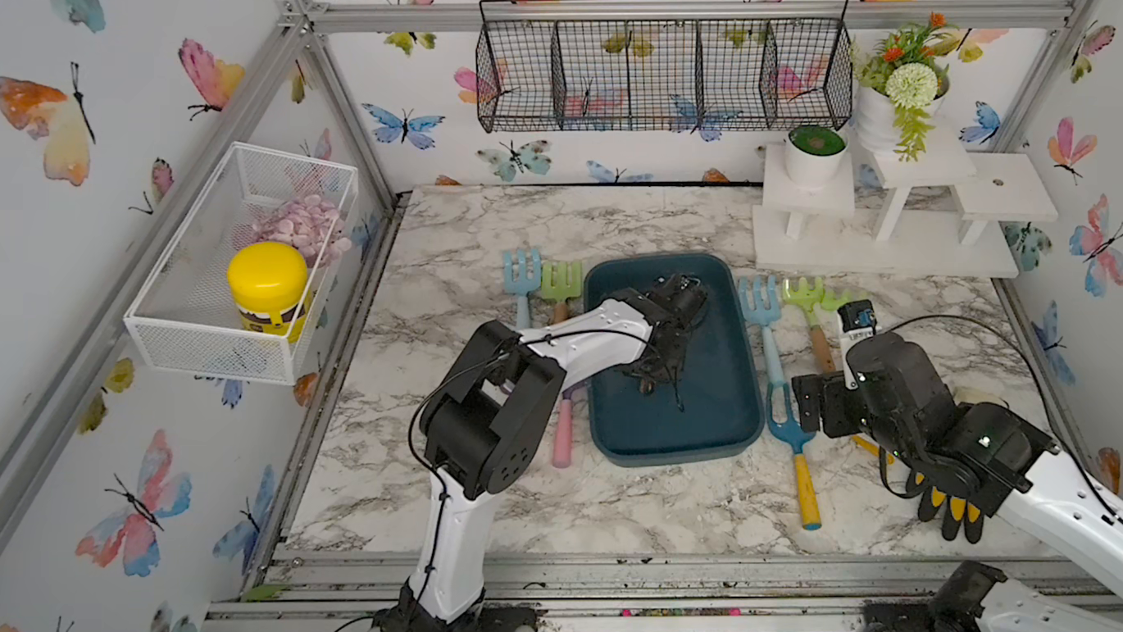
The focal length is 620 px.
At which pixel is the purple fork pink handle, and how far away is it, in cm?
(561, 432), 91.2 cm
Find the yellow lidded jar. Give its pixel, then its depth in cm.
(269, 279), 63.8 cm
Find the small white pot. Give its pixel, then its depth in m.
(813, 156), 0.963 m
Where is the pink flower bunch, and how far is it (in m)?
(313, 225), 0.705 m
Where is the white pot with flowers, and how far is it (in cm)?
(902, 75), 83.6 cm
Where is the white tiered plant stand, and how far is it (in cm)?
(934, 211), 122.1 cm
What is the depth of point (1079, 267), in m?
0.962
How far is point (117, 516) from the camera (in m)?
0.655
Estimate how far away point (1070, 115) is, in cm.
99.5
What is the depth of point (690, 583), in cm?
81.9
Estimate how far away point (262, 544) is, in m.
0.872
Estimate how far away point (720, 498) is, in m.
0.867
